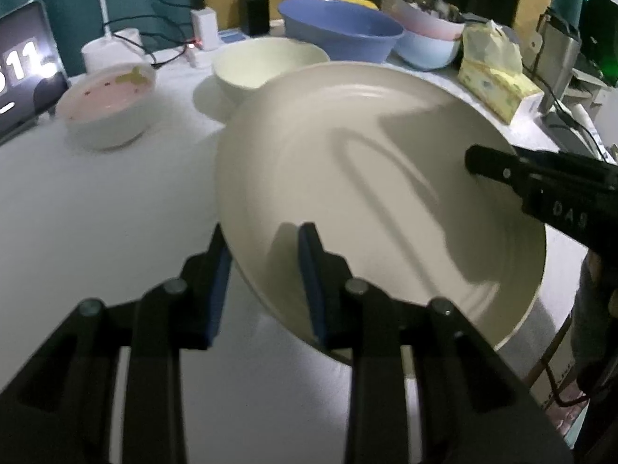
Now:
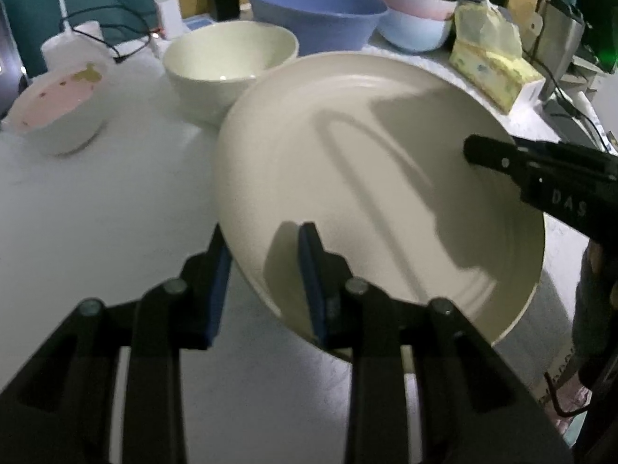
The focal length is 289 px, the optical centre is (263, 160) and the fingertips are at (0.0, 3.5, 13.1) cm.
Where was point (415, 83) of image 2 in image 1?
[427, 96]
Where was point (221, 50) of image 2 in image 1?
[261, 62]
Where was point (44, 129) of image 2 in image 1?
[88, 124]
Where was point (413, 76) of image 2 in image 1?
[426, 90]
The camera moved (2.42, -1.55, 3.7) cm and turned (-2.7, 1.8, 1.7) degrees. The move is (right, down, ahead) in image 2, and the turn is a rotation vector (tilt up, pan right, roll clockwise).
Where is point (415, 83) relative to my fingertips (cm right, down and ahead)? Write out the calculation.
In image 1: (427, 96)
Lens distortion: too large to triangulate
Depth by eye ≈ 18.8 cm
Right of the camera ≈ 11.3 cm
Down from the camera ≈ -5.8 cm
Offset = (right, down, depth) - fingertips = (11.3, -5.8, 18.8) - (0.0, 3.5, 13.1) = (11.3, -9.3, 5.7) cm
Between the fingers? no
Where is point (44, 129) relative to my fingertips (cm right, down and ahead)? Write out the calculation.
In image 1: (88, 124)
Lens distortion: too large to triangulate
Depth by eye ≈ 19.2 cm
Right of the camera ≈ -18.6 cm
Down from the camera ≈ -2.7 cm
Offset = (right, down, depth) - fingertips = (-18.6, -2.7, 19.2) - (0.0, 3.5, 13.1) = (-18.6, -6.2, 6.1) cm
Between the fingers? no
